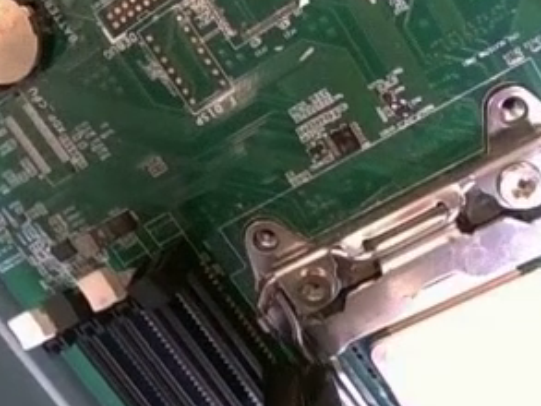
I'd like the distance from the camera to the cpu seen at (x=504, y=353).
About 15.0 centimeters
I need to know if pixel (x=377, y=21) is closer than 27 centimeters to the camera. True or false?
True
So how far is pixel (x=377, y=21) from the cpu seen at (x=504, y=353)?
About 7.1 centimeters
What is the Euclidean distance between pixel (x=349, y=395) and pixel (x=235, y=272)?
About 3.7 centimeters
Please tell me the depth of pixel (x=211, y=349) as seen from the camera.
About 16.7 centimeters
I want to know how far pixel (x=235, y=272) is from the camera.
About 16.2 centimeters
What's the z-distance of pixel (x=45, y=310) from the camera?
About 15.4 centimeters
